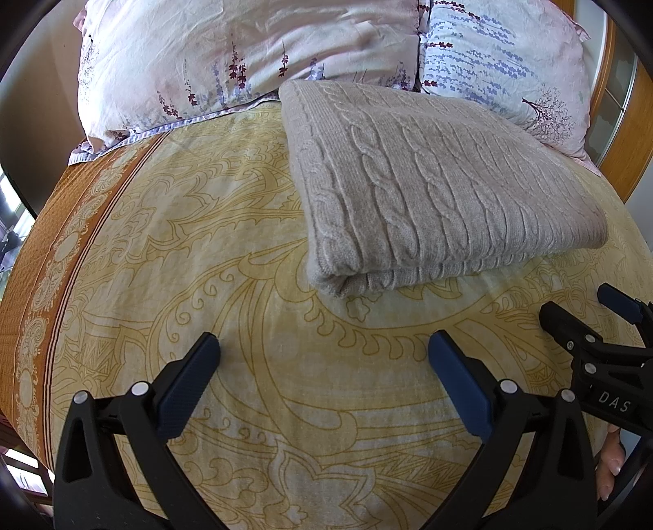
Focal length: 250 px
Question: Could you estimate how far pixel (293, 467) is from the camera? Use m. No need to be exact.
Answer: 0.08 meters

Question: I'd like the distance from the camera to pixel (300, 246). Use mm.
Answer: 139 millimeters

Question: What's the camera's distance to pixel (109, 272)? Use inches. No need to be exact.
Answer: 5 inches

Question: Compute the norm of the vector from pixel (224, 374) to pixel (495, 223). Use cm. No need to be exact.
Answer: 15 centimeters

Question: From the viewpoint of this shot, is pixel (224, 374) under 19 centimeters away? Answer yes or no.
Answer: Yes

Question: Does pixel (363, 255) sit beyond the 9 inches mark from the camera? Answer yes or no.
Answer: No

